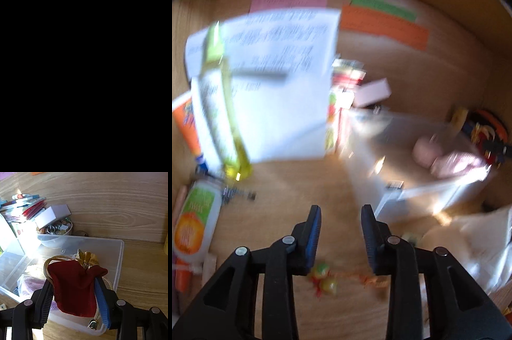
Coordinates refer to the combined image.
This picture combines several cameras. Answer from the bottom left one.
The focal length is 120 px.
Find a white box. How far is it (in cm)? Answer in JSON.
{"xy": [52, 215], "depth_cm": 27.8}
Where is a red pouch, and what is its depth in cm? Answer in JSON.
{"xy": [75, 286], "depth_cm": 11.1}
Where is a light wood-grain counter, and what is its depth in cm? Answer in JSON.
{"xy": [148, 269], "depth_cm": 22.3}
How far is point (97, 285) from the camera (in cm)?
10.2
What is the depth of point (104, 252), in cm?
23.3
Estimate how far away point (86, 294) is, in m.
0.110
